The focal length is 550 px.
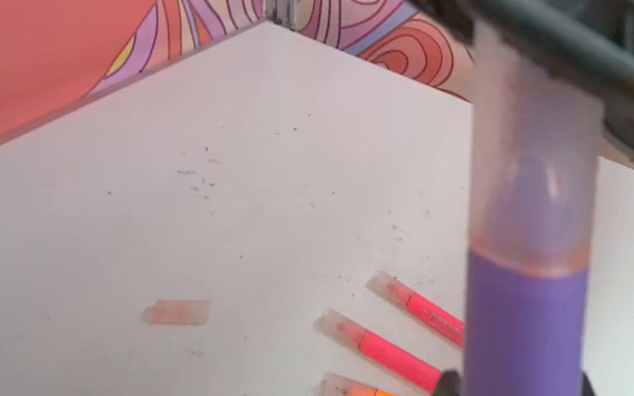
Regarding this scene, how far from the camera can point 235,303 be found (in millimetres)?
502

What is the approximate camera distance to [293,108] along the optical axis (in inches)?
27.59

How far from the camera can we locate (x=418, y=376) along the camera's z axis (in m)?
0.434

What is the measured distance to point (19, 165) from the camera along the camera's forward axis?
62.2cm

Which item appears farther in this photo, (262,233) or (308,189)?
(308,189)

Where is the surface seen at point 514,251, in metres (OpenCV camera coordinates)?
(0.022, 0.006, 0.060)

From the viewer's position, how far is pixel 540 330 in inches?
2.44

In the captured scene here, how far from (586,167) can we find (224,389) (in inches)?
16.55

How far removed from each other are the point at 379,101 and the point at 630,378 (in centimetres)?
42.8

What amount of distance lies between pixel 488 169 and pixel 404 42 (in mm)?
793

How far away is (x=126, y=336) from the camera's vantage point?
48.4 cm

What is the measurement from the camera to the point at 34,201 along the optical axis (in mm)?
586

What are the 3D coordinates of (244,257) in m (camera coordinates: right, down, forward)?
(-0.053, 0.044, 0.535)

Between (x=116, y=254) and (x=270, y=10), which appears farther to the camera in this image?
(x=270, y=10)

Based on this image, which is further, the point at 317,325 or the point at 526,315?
the point at 317,325

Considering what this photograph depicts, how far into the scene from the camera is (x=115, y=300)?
509 millimetres

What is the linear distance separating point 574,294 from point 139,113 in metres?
0.666

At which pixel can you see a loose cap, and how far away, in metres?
(176, 312), 0.495 metres
